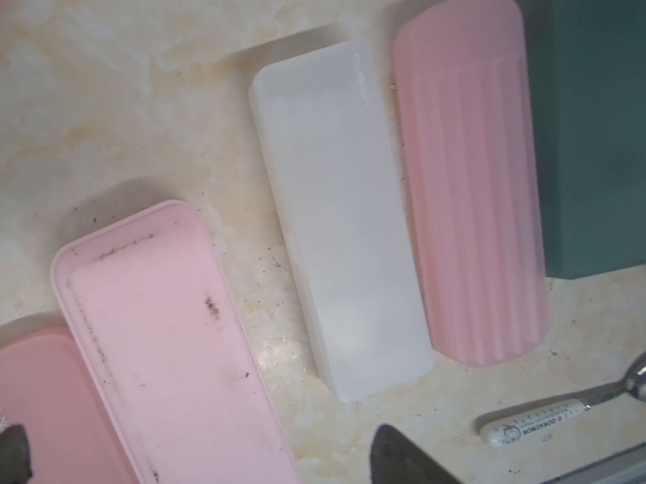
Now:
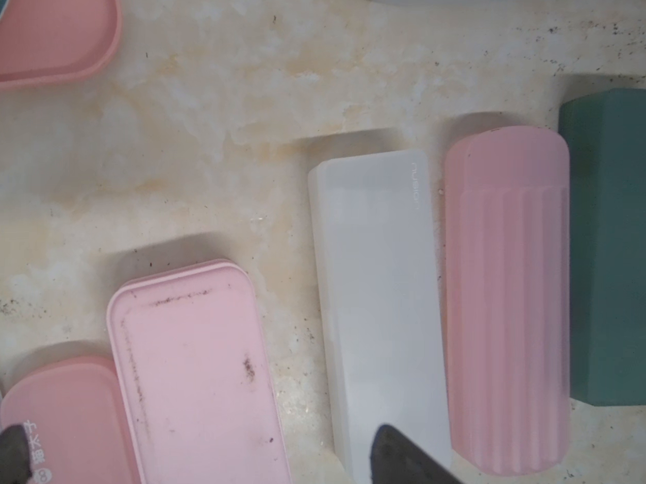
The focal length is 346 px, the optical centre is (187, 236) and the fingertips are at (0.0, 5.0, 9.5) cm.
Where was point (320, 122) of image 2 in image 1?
[253, 30]
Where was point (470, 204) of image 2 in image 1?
[424, 92]
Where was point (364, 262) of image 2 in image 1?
[319, 174]
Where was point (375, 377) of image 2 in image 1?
[347, 297]
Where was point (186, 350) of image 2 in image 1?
[142, 300]
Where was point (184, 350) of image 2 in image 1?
[140, 301]
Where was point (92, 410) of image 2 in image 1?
[57, 380]
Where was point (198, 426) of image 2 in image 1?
[169, 375]
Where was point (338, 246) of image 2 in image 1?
[289, 162]
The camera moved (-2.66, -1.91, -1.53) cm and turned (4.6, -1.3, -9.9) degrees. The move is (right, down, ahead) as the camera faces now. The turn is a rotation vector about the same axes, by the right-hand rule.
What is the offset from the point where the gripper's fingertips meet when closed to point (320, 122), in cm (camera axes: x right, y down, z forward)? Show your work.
Same point in image 1: (253, 30)
Lens distortion: small, but non-square pixels can throw off triangulation
Estimated depth ≈ 23.3 cm
Right of the camera ≈ 9.0 cm
Down from the camera ≈ -7.2 cm
Offset = (right, down, depth) − fingertips = (9.0, -7.2, 23.3) − (0.0, 5.0, 9.5) = (9.0, -12.2, 13.8) cm
Would the fingertips close on that exact spot? no
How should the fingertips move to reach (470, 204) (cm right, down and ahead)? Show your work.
Same point in image 1: (424, 92)
Lens distortion: small, but non-square pixels can throw off triangulation
Estimated depth ≈ 23.1 cm
Right of the camera = (x − centre x) × depth / focal length = (470 − 187) × 23.1 / 346 = 18.9 cm
Down from the camera = (y − centre y) × depth / focal length = (204 − 236) × 23.1 / 346 = -2.1 cm
Offset = (right, down, depth) − fingertips = (18.9, -2.1, 23.1) − (0.0, 5.0, 9.5) = (18.9, -7.1, 13.6) cm
Would the fingertips close on that exact spot? no
